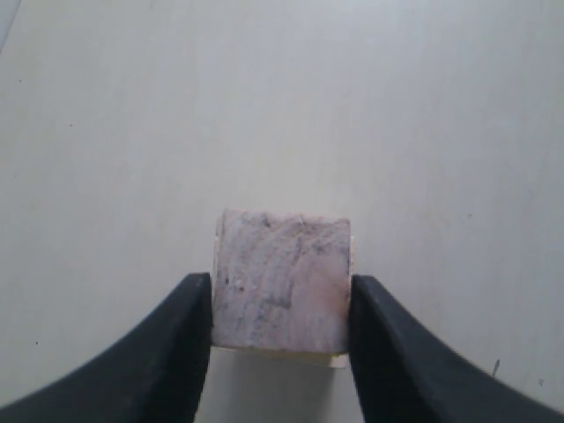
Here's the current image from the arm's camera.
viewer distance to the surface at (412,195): 36.5 centimetres
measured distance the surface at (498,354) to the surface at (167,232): 27.7 centimetres
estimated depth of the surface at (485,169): 36.6 centimetres
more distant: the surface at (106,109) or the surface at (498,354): the surface at (106,109)
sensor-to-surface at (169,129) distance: 39.8 centimetres
